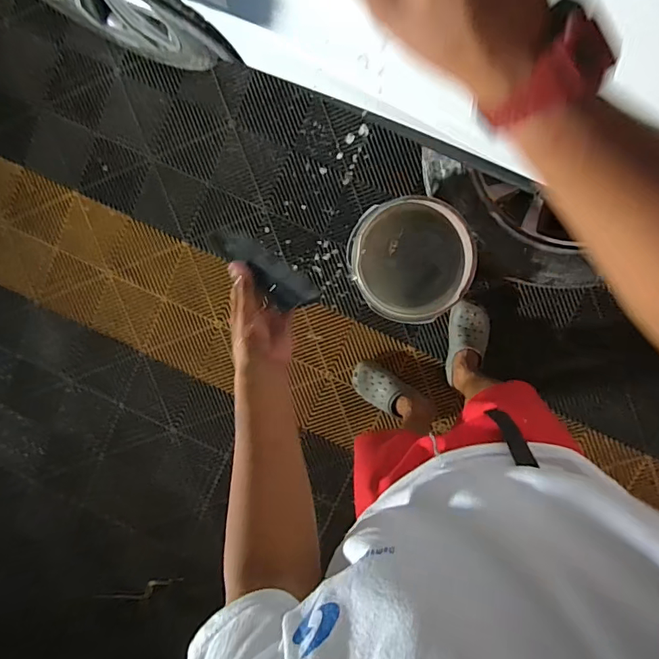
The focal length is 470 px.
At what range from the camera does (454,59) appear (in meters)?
0.26

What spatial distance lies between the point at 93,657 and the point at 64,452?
0.69 meters

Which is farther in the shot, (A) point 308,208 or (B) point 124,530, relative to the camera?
(B) point 124,530

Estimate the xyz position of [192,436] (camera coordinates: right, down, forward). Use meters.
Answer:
(-0.483, 0.378, 1.654)

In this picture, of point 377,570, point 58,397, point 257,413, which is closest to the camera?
point 377,570

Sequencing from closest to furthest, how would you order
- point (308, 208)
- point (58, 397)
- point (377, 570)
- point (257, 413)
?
point (377, 570) < point (257, 413) < point (308, 208) < point (58, 397)

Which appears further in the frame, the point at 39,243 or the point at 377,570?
the point at 39,243

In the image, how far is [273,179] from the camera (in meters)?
1.50

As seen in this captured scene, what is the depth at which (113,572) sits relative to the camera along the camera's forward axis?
1.64 meters

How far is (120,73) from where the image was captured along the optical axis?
1.49 metres

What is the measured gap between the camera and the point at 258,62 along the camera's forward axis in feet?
3.23

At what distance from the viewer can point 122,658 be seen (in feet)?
5.23

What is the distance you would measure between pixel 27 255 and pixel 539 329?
171.4 cm

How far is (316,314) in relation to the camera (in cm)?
151.5

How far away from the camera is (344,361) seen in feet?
5.02

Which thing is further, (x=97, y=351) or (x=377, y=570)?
(x=97, y=351)

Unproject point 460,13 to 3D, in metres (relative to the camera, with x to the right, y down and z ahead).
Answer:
(0.067, -0.161, 0.239)

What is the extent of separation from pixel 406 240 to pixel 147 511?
1.31 meters

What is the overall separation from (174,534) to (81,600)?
14.00 inches

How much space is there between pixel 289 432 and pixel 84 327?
1.27 meters

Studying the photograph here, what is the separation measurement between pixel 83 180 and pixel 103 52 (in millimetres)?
397

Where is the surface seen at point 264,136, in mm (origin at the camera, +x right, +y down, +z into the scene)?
(-205, -608, 1477)

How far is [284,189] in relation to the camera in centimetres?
150.1
